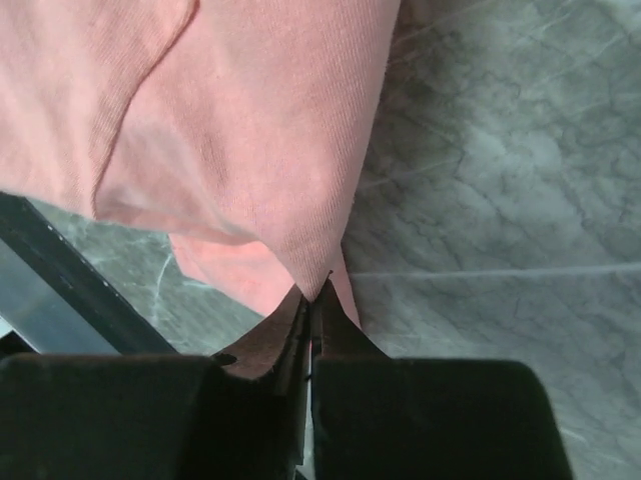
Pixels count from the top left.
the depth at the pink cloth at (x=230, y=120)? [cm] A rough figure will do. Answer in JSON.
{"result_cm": 10}
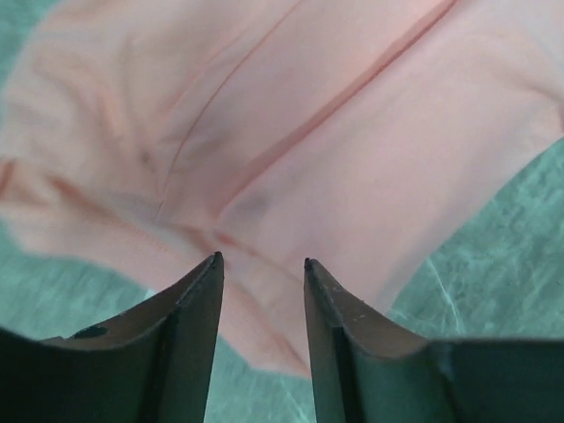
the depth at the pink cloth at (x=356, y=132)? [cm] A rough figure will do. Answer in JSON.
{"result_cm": 21}
